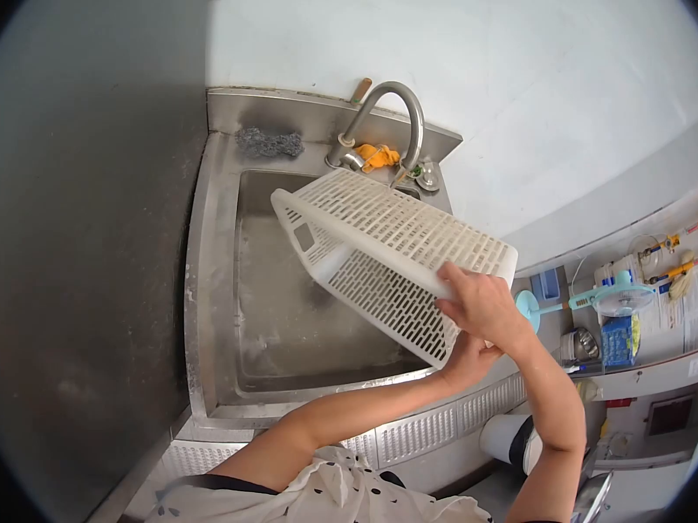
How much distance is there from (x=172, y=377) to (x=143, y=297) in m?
0.199

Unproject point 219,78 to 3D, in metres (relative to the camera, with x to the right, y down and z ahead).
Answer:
(-0.294, -0.406, 0.445)

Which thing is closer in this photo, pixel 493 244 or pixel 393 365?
pixel 493 244

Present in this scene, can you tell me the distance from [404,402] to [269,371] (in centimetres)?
49.9

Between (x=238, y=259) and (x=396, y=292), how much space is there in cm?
47.5

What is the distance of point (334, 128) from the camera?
63.0 centimetres

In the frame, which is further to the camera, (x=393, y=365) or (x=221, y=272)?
(x=393, y=365)

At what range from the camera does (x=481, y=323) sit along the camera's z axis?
0.874 ft

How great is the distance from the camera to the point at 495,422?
1.542 meters

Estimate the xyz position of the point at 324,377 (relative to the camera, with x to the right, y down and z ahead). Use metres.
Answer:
(-0.071, 0.339, 0.727)

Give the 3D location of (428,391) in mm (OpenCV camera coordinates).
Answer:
(99, 165, 300)

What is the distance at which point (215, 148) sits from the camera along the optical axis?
1.862 ft

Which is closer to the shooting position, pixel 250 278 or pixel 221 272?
pixel 221 272

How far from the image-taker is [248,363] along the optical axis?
67.7cm

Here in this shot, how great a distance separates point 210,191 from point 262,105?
0.781 feet

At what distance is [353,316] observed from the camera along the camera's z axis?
0.830m

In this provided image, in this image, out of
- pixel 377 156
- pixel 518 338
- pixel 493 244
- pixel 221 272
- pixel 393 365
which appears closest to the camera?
pixel 518 338

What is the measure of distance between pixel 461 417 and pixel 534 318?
4.086 ft

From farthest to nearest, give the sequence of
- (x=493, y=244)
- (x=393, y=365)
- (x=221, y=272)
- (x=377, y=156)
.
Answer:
(x=393, y=365) → (x=377, y=156) → (x=221, y=272) → (x=493, y=244)

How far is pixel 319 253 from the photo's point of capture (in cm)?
74.3

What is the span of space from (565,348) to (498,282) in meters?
3.128

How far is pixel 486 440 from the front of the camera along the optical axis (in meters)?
1.536

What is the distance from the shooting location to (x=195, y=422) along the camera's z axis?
15.35 inches
